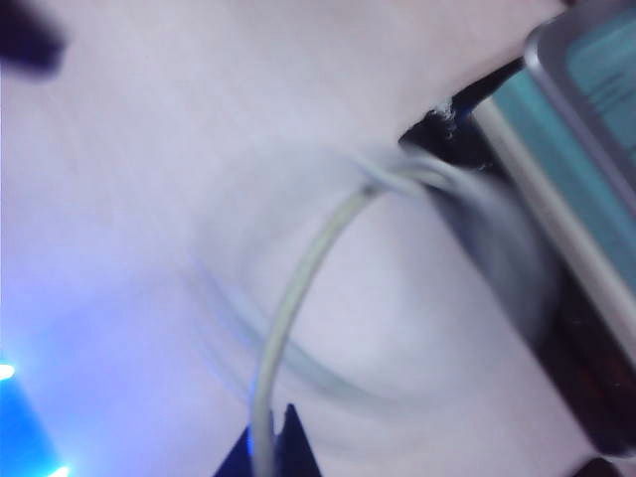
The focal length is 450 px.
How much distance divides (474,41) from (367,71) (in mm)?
109

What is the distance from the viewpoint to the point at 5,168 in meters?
0.322

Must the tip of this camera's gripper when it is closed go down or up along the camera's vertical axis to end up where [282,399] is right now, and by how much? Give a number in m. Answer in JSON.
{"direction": "down", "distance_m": 0.078}

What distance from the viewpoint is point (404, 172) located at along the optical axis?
1.224ft

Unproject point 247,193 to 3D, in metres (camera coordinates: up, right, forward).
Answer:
(0.034, -0.058, 0.348)

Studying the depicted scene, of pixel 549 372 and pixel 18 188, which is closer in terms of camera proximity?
pixel 18 188

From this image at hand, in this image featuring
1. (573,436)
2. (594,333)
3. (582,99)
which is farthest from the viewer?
(573,436)

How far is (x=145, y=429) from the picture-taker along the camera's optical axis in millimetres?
302

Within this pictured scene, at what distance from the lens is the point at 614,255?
29.7 centimetres

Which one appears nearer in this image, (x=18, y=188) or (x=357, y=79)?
(x=18, y=188)

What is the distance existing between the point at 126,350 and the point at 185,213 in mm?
104

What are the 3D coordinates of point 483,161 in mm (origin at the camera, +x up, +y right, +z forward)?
(56, 117, 333)

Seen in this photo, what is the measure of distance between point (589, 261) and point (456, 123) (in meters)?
0.133

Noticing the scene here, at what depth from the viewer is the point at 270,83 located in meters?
0.371

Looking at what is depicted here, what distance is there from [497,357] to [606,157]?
0.541 ft

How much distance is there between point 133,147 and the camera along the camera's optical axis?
0.341 m

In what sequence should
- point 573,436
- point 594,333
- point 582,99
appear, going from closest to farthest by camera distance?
point 582,99 → point 594,333 → point 573,436

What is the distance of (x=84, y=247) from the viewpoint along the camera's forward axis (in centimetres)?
31.9

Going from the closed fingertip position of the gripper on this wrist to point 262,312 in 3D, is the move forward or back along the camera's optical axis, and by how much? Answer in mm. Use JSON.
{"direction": "forward", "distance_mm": 235}

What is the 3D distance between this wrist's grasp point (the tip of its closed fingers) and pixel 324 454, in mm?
250

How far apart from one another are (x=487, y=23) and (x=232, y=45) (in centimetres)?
23.4

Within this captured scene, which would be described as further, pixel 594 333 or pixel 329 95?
pixel 329 95

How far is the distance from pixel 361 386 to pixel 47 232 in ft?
0.814

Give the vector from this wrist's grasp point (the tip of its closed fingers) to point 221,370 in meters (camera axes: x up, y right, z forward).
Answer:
(-0.056, -0.063, 0.222)

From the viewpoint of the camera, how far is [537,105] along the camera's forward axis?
0.293 meters

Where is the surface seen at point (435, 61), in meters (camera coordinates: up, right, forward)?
(0.156, 0.099, 0.401)

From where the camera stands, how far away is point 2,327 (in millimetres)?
300
